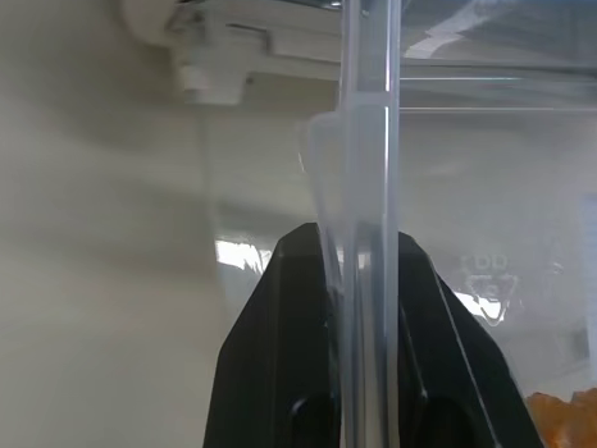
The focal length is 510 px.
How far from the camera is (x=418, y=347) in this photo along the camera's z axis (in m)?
0.06

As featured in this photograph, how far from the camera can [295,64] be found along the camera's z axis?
17.6cm

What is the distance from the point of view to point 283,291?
6.9cm

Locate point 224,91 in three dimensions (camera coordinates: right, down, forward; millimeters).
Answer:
(-25, -45, 170)

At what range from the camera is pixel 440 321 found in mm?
67

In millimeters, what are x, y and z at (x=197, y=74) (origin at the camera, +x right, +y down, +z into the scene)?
(-33, -50, 166)

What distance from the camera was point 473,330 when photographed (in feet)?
0.22

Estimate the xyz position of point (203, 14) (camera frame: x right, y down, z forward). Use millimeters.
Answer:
(-31, -68, 160)

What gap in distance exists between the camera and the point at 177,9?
15.7 centimetres

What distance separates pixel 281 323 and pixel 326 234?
0.02 metres

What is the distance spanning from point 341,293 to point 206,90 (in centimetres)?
11.7

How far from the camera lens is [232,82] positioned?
6.74 inches

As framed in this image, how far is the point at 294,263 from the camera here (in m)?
0.07

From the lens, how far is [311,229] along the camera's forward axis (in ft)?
0.26
